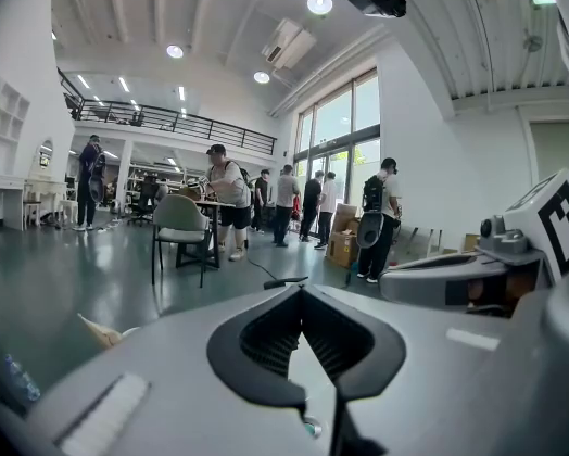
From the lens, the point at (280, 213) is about 10.7 feet away.
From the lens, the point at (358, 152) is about 11.2 feet away.
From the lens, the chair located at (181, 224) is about 4.0 feet away.
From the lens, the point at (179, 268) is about 5.4 feet away.
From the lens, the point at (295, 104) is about 16.6 feet away.
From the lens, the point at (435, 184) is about 5.8 feet away.
